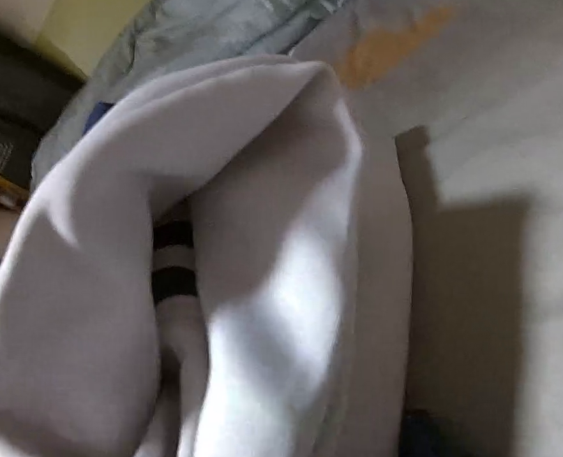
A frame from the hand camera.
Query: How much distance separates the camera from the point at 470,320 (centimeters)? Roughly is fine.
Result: 11 cm
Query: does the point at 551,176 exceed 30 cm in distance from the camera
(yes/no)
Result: no
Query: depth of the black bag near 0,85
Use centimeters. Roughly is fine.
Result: 88 cm
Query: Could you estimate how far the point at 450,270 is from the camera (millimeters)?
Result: 124 mm
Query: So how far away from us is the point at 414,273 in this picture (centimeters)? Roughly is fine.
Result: 14 cm
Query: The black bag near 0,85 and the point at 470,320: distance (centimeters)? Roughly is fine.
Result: 126 cm
